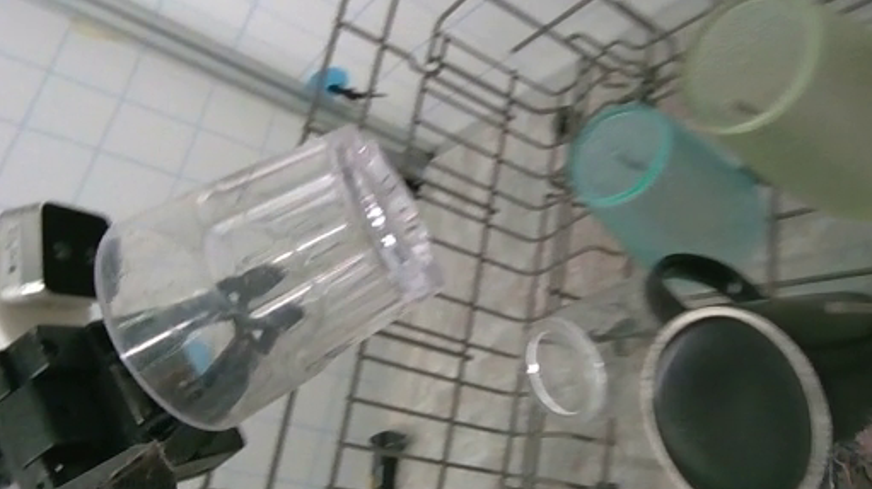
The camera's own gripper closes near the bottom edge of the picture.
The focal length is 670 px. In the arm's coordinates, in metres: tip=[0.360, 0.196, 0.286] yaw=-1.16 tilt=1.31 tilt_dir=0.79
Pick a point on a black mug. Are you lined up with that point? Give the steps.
Black mug: at (756, 380)
Where the gripper would land, going straight down: below the image
Offset right in the image ≈ -0.047 m
Offset up in the image ≈ 0.075 m
Image right, in the arm's axes = (cos(yaw), sin(yaw)) = (cos(-1.16), sin(-1.16)) = (0.399, -0.917)
Image up, in the arm's axes = (-sin(yaw), cos(yaw)) = (0.917, 0.399)
Move = offset right * image right + offset up * image up = -0.047 * (0.399, -0.917) + 0.075 * (0.917, 0.399) = (0.050, 0.073) m
Target = tip + move = (0.360, 0.196) + (0.050, 0.073) = (0.410, 0.269) m
Distance to move = sqrt(0.050^2 + 0.073^2) = 0.088 m
Lined up (within 0.02 m)? 0.088 >= 0.02, so no
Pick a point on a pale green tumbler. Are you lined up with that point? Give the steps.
Pale green tumbler: at (821, 103)
Where the gripper would land, going straight down: below the image
Offset right in the image ≈ 0.017 m
Offset up in the image ≈ 0.154 m
Image right, in the arm's axes = (cos(yaw), sin(yaw)) = (cos(-1.16), sin(-1.16)) = (0.399, -0.917)
Image up, in the arm's axes = (-sin(yaw), cos(yaw)) = (0.917, 0.399)
Move = offset right * image right + offset up * image up = 0.017 * (0.399, -0.917) + 0.154 * (0.917, 0.399) = (0.148, 0.046) m
Target = tip + move = (0.360, 0.196) + (0.148, 0.046) = (0.508, 0.242) m
Distance to move = sqrt(0.148^2 + 0.046^2) = 0.155 m
Lined up (within 0.02 m)? 0.155 >= 0.02, so no
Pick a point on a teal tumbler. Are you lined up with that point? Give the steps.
Teal tumbler: at (654, 183)
Where the gripper would land, going straight down: below the image
Offset right in the image ≈ -0.064 m
Offset up in the image ≈ 0.176 m
Image right, in the arm's axes = (cos(yaw), sin(yaw)) = (cos(-1.16), sin(-1.16)) = (0.399, -0.917)
Image up, in the arm's axes = (-sin(yaw), cos(yaw)) = (0.917, 0.399)
Move = offset right * image right + offset up * image up = -0.064 * (0.399, -0.917) + 0.176 * (0.917, 0.399) = (0.136, 0.129) m
Target = tip + move = (0.360, 0.196) + (0.136, 0.129) = (0.496, 0.325) m
Distance to move = sqrt(0.136^2 + 0.129^2) = 0.187 m
Lined up (within 0.02 m)? 0.187 >= 0.02, so no
